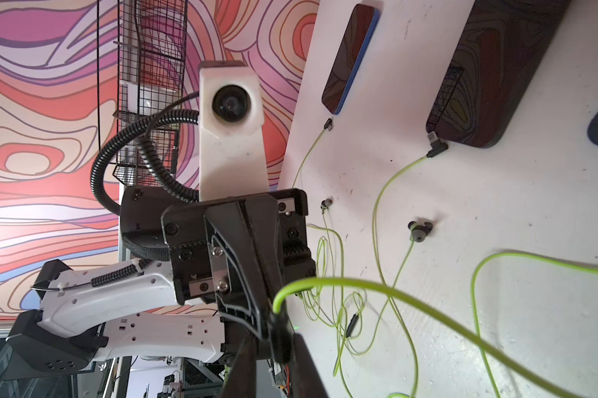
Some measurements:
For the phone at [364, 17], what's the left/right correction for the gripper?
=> Right by 132 millimetres.
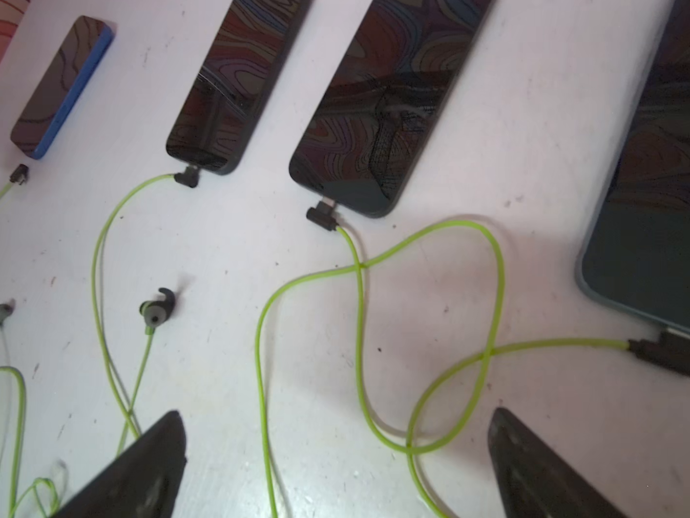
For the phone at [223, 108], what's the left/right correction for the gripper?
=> Left by 86 millimetres.
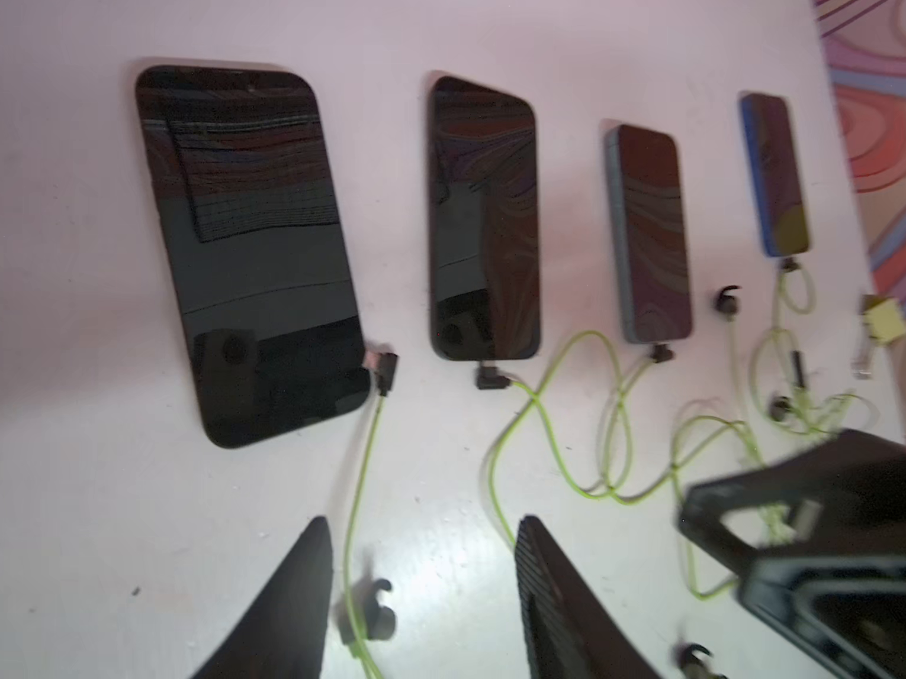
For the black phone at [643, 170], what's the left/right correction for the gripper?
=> Right by 163 millimetres.
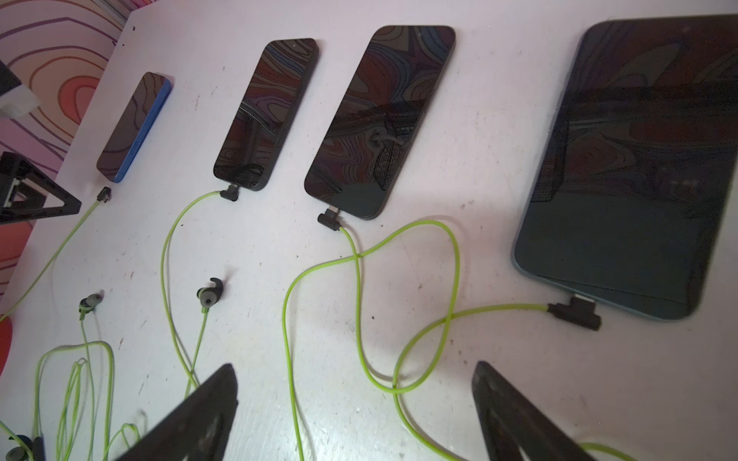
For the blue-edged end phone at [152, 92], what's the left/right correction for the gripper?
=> Left by 281 millimetres.
